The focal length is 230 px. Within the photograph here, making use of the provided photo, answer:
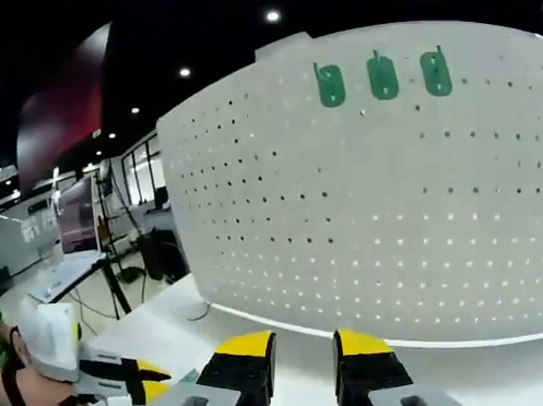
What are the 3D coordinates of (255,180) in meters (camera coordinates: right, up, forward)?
(-0.020, 0.027, 0.279)

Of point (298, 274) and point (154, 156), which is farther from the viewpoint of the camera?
point (154, 156)

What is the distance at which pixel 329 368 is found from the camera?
0.22m

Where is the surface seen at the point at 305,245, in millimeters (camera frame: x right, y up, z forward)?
(39, -49, 262)

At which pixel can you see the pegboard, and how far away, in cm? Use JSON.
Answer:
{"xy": [410, 205], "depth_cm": 18.7}

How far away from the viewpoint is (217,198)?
0.32 m

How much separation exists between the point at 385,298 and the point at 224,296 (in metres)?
0.28

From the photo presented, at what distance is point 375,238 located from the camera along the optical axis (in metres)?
0.21

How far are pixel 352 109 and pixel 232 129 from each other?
149 millimetres

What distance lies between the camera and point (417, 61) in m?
0.15

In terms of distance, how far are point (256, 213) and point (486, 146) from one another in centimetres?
26.7

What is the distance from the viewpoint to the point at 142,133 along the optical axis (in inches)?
198.08

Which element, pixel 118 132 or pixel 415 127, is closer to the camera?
pixel 415 127

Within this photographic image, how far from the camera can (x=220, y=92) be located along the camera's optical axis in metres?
0.28

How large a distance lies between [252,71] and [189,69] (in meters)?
3.64

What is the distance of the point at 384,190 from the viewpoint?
7.82 inches

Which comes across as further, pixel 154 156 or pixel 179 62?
pixel 154 156

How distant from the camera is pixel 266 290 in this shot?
0.32 m
